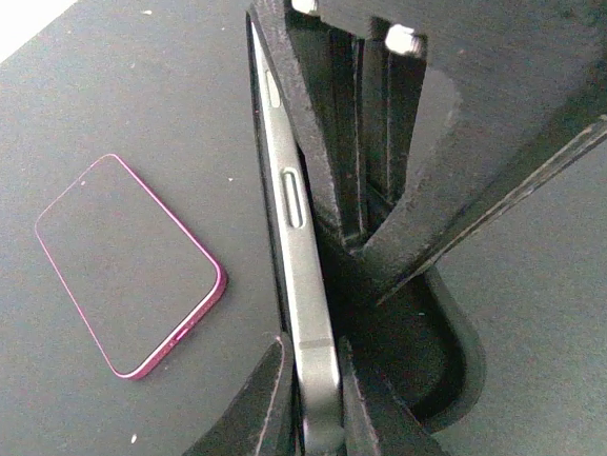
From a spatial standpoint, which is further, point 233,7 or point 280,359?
point 233,7

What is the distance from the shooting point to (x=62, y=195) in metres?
0.281

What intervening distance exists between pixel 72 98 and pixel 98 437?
0.938ft

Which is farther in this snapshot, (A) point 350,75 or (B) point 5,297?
(B) point 5,297

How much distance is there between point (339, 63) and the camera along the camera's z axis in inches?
3.14

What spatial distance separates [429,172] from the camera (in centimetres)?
6.1

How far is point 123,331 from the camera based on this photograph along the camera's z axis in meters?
0.210

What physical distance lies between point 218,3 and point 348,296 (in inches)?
13.00

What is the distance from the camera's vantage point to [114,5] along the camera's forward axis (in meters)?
0.422

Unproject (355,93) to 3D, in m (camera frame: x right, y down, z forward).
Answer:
(0.011, -0.028, 0.085)

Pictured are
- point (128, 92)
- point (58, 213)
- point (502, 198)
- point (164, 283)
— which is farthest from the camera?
point (128, 92)

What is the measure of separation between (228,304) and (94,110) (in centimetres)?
23.1

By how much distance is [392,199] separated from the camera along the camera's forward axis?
0.098 meters

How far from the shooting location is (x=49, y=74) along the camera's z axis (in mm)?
397

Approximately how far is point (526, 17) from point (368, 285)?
67 millimetres

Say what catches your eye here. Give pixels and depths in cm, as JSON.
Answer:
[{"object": "magenta-rimmed slab", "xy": [125, 262], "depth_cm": 23.1}, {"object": "grey phone", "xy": [294, 209], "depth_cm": 9.5}]

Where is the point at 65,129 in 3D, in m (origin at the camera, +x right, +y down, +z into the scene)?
(-0.193, -0.080, 0.337)

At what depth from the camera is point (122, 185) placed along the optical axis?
263 millimetres
